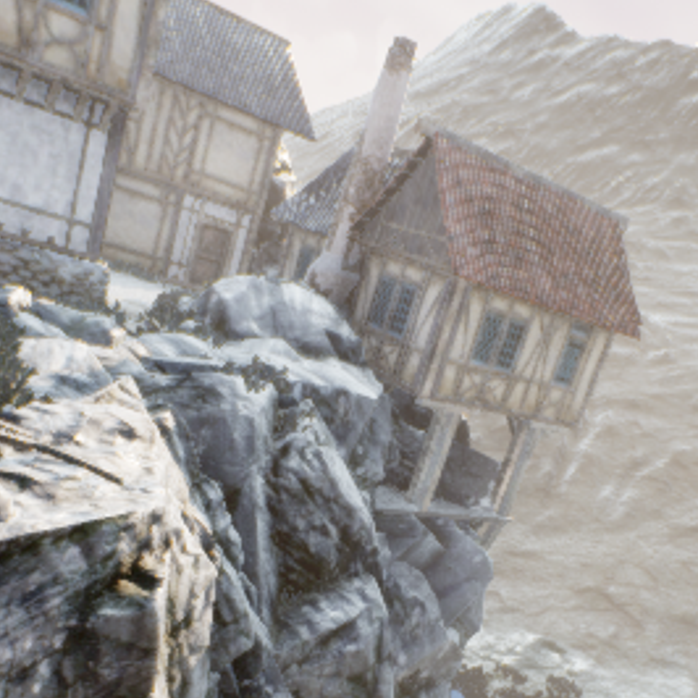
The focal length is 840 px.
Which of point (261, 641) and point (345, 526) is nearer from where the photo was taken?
point (261, 641)

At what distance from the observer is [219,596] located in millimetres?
9479

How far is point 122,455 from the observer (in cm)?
783

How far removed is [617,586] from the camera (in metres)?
36.0

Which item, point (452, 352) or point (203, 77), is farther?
point (203, 77)

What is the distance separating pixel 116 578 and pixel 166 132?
77.8 feet

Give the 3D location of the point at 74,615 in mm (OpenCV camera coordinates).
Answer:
(-2129, 2081, 6322)

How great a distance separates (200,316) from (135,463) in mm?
12989

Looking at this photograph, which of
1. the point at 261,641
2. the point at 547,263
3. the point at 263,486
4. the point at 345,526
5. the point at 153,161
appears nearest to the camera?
the point at 261,641

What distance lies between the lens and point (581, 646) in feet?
103

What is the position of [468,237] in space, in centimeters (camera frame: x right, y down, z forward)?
(289, -243, 2106)

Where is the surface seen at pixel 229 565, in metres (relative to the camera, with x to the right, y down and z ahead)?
(-1.52, 2.78, 10.41)

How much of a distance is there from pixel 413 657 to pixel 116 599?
12716mm

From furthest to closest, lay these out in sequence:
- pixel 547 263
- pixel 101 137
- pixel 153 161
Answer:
pixel 153 161 → pixel 547 263 → pixel 101 137

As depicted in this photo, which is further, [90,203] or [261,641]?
[90,203]

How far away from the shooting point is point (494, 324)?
21.7 m

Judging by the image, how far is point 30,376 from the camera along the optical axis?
10752 millimetres

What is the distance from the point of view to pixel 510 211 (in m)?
22.7

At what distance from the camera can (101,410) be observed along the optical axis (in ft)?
26.9

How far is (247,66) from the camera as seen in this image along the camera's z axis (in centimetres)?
3092

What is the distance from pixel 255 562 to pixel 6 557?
7.12m

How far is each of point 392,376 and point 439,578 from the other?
231 inches

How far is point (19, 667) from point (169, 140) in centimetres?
2462
